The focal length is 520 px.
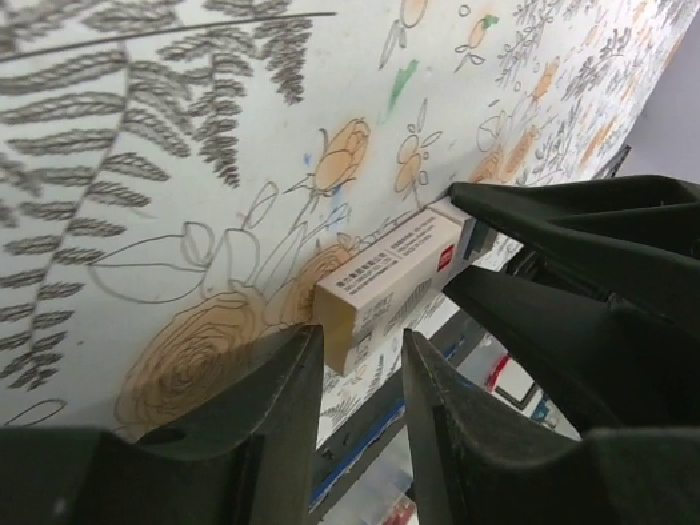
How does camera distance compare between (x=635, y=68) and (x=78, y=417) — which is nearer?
(x=78, y=417)

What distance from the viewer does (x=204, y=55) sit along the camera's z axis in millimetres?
75

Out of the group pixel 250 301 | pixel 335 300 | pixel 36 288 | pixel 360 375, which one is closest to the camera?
pixel 36 288

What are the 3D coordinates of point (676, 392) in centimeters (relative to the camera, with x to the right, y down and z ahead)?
(10.4, 4.1, 16.0)

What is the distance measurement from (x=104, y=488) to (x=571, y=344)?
173mm

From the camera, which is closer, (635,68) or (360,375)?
(360,375)

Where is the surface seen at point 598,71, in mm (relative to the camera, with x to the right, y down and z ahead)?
(141, -108, 292)

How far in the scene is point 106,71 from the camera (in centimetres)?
6.5

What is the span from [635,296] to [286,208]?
4.08 inches

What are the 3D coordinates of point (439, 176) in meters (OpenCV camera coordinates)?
(0.030, -0.029, 0.176)

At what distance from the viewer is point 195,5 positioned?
7.0cm

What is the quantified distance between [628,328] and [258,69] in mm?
168

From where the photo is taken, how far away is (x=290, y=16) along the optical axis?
84mm

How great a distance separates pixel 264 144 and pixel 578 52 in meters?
0.198

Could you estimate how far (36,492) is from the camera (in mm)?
31

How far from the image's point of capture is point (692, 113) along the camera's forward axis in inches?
23.87

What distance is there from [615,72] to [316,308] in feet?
0.975

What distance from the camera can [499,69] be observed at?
170mm

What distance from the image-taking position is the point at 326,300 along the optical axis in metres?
0.144

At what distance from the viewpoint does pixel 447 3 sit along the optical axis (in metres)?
0.121

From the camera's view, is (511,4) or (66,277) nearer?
(66,277)

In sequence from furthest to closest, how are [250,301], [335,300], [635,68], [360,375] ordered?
[635,68] → [360,375] → [335,300] → [250,301]

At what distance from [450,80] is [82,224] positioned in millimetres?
106
